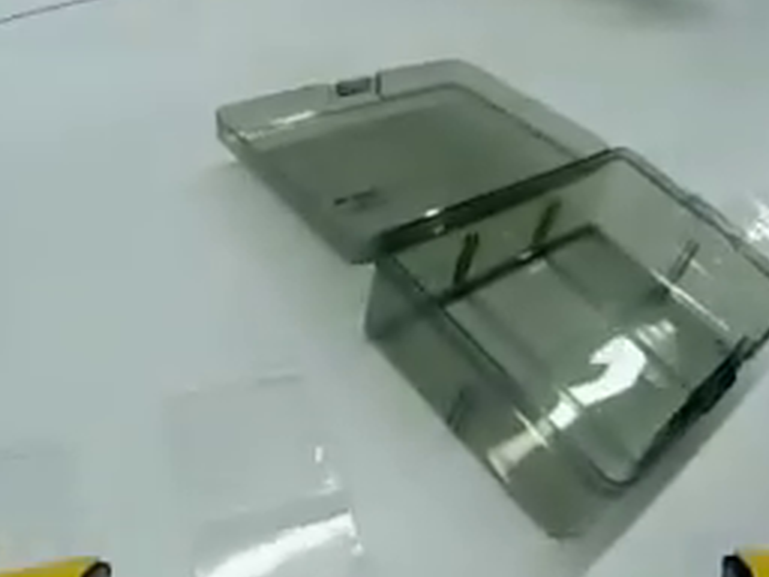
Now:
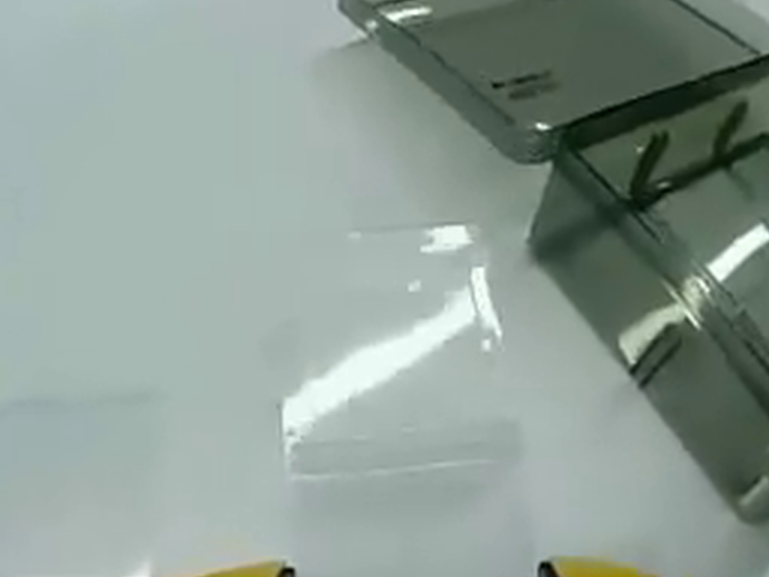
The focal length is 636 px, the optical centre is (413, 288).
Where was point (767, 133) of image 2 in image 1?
[588, 224]
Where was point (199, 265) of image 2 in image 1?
[101, 350]
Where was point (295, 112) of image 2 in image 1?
[178, 225]
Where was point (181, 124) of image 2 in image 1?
[86, 234]
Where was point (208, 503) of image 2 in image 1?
[112, 532]
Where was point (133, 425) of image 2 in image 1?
[51, 473]
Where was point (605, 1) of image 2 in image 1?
[442, 121]
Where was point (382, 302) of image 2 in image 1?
[246, 377]
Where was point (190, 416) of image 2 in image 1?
[96, 466]
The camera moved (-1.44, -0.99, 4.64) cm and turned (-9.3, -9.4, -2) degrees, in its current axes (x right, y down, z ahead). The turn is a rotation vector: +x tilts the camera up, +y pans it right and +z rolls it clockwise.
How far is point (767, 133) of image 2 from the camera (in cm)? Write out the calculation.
Same point in image 1: (588, 224)
Lens distortion: too large to triangulate
Estimated depth ≈ 23.8 cm
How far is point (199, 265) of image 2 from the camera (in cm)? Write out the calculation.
Same point in image 1: (101, 350)
Lens distortion: too large to triangulate
Estimated depth ≈ 18.0 cm
